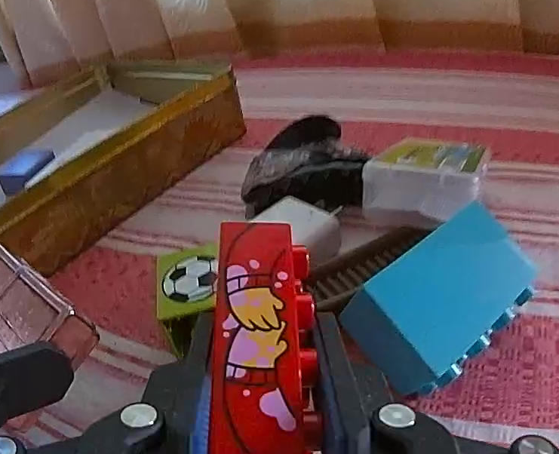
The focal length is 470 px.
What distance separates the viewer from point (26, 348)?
107 mm

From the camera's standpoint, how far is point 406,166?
0.645 feet

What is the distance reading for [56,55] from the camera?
595 millimetres

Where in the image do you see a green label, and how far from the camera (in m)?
[431, 175], 0.186 m

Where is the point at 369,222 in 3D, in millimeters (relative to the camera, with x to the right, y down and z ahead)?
(47, -2, 238)

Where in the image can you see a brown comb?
[359,273]

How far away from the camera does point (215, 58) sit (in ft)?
1.729

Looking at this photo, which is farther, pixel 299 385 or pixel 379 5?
pixel 379 5

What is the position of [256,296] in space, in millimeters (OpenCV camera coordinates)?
(-5, 17, 109)

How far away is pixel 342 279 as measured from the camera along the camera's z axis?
0.189 meters

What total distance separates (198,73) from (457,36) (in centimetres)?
27.1

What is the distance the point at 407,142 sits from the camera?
0.769ft

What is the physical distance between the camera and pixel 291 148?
251 millimetres

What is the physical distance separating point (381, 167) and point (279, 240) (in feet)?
0.310

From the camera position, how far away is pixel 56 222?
238 mm

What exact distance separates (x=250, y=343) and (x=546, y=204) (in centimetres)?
19.9

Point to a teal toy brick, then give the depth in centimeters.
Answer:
[438,307], 14.1 centimeters

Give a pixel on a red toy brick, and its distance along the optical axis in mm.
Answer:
(257, 337), 102 mm

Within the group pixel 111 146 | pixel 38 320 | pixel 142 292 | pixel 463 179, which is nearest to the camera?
pixel 38 320

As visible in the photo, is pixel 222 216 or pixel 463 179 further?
pixel 222 216

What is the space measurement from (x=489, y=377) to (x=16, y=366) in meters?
0.154
